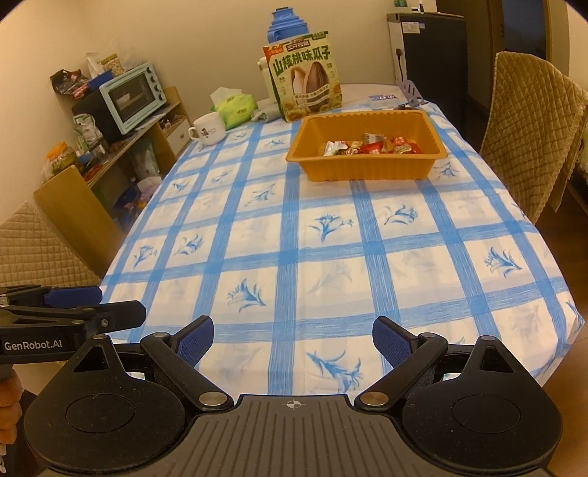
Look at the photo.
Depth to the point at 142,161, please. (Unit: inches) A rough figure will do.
51 inches
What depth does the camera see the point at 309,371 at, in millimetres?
278 millimetres
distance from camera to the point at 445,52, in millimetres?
776 millimetres
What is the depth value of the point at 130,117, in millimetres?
1080 millimetres
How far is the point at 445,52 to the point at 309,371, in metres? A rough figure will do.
1.24 metres
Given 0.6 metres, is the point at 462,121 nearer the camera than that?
No
